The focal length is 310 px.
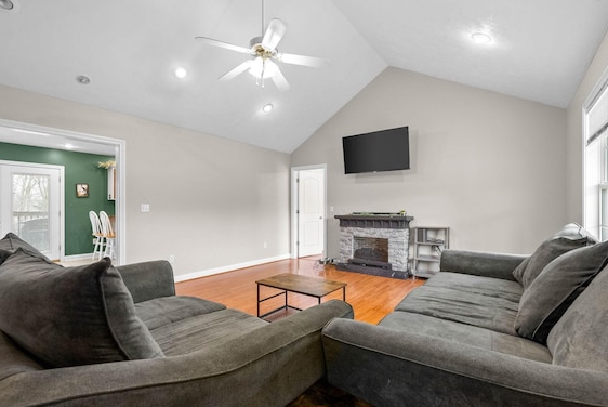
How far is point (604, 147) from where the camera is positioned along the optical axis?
2775 mm

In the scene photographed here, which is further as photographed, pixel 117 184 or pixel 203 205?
pixel 203 205

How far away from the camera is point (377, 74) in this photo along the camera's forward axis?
213 inches

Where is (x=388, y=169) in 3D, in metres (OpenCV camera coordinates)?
(1.41, -0.57, 5.19)

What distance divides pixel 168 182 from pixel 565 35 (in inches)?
184

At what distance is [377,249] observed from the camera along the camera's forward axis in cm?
539

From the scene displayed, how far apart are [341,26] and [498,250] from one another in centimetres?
376

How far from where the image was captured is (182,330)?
1712 mm

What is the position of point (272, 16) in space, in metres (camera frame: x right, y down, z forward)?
(-0.37, -2.13, 3.53)

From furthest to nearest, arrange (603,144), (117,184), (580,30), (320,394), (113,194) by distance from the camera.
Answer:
(113,194)
(117,184)
(603,144)
(580,30)
(320,394)

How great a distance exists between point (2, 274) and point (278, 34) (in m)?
2.34

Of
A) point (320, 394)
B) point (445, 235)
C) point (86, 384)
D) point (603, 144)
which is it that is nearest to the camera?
point (86, 384)

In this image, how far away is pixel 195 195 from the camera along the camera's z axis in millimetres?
4891

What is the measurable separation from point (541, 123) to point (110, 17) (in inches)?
203

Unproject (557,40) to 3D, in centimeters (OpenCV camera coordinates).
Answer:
(209, -134, 259)

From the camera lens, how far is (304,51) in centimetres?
413

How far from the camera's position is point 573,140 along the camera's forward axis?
356 centimetres

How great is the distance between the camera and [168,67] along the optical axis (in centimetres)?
360

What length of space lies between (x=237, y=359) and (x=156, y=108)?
4.13 meters

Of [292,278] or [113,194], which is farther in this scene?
[113,194]

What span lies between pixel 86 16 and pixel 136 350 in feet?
10.6

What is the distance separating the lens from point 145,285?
2.18m

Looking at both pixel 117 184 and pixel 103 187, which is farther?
pixel 103 187
